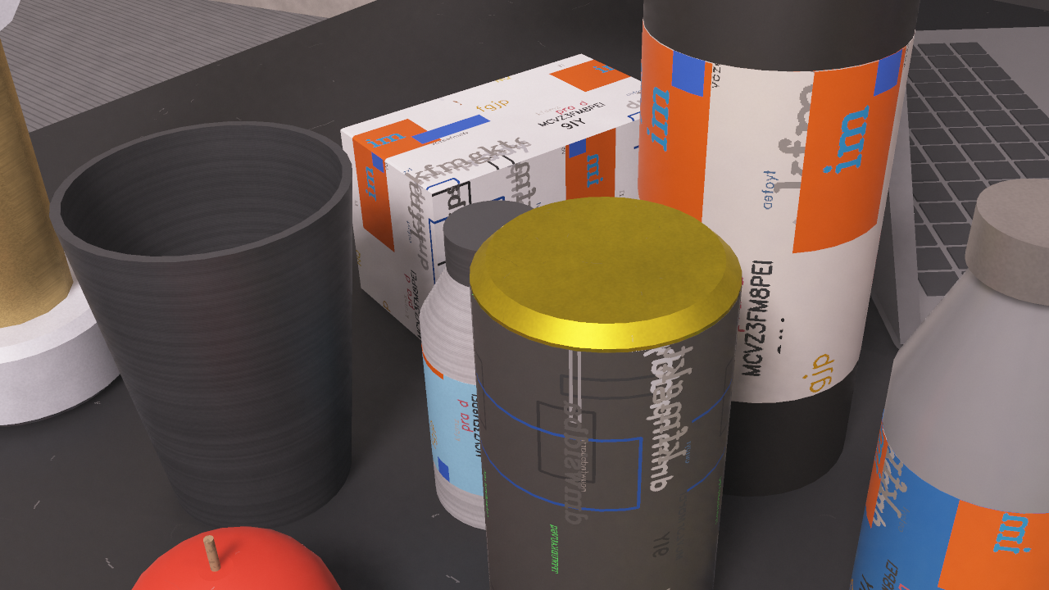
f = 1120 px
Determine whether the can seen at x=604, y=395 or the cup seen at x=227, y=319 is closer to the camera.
The can.

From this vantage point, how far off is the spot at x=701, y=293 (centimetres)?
About 25.6 cm.

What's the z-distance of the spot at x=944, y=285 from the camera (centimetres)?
About 45.1 cm.

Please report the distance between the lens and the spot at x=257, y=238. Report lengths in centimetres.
About 38.1 cm.

